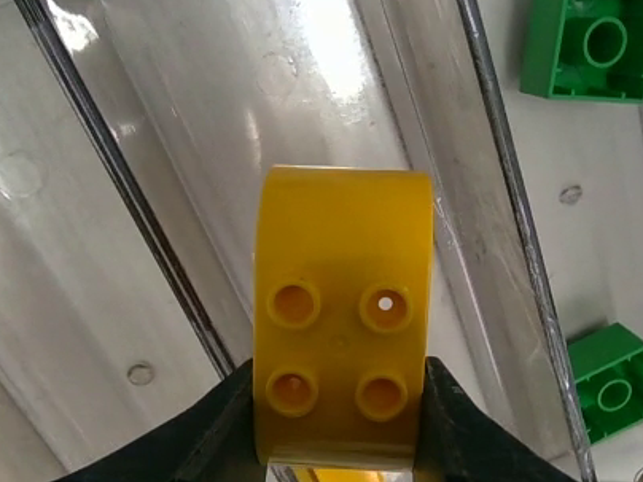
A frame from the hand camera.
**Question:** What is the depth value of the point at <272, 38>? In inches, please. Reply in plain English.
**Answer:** 7.3 inches or so.

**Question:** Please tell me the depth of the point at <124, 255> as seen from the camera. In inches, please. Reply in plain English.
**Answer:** Looks like 7.7 inches.

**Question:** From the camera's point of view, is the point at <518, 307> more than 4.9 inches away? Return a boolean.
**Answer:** True

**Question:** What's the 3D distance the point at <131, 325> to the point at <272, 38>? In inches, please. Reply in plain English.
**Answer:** Just about 3.9 inches.

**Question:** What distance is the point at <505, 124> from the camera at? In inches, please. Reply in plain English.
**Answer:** 7.8 inches, roughly.

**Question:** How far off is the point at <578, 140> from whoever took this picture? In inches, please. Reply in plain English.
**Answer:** Roughly 8.2 inches from the viewpoint.

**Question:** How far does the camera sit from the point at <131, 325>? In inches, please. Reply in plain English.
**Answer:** That's 8.0 inches.

